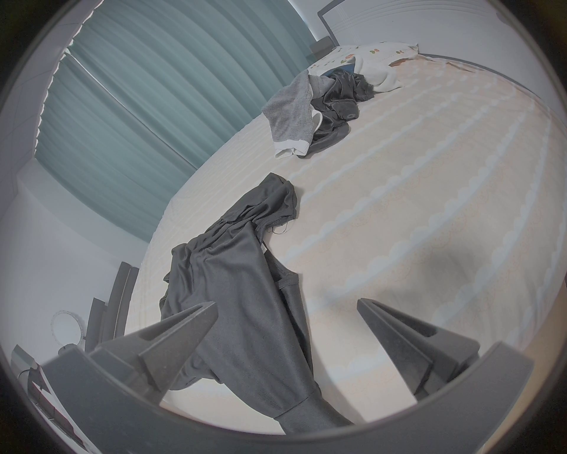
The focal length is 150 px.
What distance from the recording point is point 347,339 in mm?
122

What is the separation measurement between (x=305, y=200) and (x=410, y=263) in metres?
0.17

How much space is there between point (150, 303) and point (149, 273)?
0.747ft

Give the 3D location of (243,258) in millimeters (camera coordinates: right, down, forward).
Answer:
(-64, 51, 243)

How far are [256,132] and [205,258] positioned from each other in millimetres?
647

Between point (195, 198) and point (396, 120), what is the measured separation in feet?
2.64

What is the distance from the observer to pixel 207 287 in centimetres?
27.4

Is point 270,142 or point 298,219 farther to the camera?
point 270,142

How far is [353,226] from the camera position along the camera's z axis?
0.18 m

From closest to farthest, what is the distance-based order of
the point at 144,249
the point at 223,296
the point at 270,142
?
the point at 223,296
the point at 270,142
the point at 144,249

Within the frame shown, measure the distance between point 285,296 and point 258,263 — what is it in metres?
0.06

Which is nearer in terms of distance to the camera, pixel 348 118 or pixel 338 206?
pixel 338 206

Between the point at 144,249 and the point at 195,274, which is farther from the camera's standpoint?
the point at 144,249

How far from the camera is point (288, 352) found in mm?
133

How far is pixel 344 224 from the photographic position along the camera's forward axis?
0.19 metres

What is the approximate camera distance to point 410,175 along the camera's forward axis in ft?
0.54

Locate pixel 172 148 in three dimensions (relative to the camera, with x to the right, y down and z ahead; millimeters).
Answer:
(-1125, -797, 1243)

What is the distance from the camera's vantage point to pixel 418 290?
107 millimetres

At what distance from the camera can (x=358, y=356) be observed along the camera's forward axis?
10.7 cm

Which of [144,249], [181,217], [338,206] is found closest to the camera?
[338,206]

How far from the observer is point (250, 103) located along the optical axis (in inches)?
45.22

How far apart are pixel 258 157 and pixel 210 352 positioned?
50.5 centimetres

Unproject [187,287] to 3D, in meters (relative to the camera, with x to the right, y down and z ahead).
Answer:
(-0.223, 0.142, 0.310)
